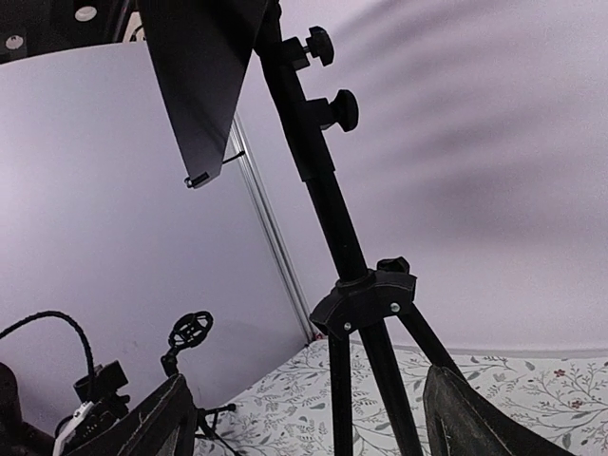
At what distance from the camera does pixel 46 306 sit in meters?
0.50

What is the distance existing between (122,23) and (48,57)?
1841 mm

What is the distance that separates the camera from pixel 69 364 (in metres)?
0.51

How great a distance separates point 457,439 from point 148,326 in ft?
2.33

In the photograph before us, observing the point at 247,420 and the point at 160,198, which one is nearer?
the point at 247,420

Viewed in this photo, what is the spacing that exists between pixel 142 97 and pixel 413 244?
0.72 m

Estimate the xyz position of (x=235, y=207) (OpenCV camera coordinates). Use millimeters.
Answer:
(-182, -48, 827)

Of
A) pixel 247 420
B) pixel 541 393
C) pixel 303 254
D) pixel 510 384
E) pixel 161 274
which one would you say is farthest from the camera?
pixel 303 254

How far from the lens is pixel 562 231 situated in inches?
14.48

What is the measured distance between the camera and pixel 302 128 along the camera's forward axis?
0.18m

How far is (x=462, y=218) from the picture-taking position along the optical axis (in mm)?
490

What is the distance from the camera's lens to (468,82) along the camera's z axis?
1.342 ft

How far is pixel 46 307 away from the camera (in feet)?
1.65

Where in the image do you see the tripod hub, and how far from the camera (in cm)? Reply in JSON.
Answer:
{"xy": [366, 295], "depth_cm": 18.6}

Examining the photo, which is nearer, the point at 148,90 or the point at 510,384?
the point at 510,384

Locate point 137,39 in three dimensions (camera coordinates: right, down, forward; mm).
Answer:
(-1287, -1430, 1963)

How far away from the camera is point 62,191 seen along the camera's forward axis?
0.56 metres

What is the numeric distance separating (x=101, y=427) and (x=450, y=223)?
0.56 meters
